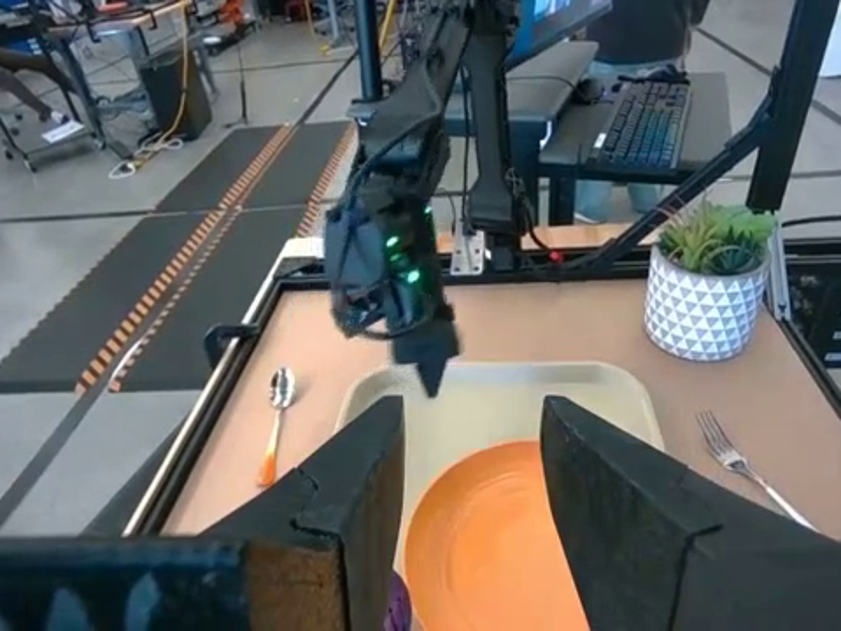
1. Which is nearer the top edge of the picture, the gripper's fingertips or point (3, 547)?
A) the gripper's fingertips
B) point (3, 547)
A)
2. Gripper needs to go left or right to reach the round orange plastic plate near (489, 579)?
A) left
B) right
B)
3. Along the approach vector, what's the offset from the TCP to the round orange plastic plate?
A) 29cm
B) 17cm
A)
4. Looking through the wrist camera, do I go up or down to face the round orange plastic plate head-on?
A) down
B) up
A)
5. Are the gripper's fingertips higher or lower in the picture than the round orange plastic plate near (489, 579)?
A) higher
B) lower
A)
